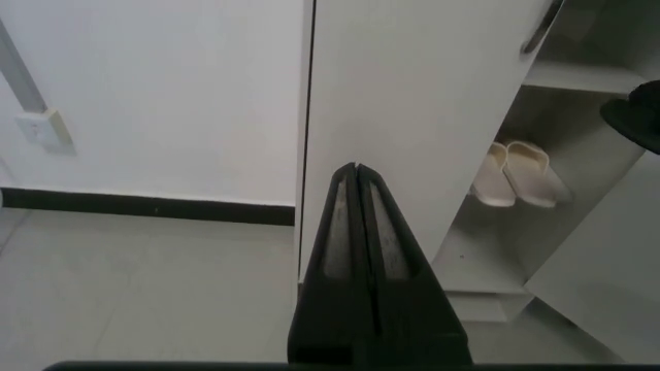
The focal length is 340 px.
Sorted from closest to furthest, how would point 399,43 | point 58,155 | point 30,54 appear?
1. point 399,43
2. point 30,54
3. point 58,155

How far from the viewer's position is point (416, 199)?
1.662 feet

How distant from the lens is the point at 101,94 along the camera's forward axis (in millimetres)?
692

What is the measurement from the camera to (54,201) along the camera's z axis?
879 mm

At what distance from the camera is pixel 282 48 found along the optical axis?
63.0cm

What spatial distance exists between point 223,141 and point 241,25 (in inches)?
10.24

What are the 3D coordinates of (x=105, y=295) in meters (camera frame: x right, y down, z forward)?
(-0.503, 0.239, 0.762)

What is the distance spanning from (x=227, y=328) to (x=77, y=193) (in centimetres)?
52.7

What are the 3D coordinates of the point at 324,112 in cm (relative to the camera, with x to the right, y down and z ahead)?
(-0.5, -9.0, 39.7)

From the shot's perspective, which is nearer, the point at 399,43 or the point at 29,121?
the point at 399,43

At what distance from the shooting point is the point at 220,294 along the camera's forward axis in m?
0.783

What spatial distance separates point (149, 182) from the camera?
0.846 metres

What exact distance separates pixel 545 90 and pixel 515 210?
26.6 centimetres

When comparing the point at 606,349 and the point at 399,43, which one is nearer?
the point at 399,43

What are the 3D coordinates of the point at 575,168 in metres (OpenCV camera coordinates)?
(0.446, -0.038, 0.610)

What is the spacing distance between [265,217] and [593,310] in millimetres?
732

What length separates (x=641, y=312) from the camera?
56.9 centimetres

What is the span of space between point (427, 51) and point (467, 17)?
47 mm

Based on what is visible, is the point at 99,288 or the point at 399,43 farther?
the point at 99,288

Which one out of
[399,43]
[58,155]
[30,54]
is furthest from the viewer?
[58,155]

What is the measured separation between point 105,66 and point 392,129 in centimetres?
58.5

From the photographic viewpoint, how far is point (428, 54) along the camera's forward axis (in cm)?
35.7

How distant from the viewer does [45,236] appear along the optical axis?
2.792ft
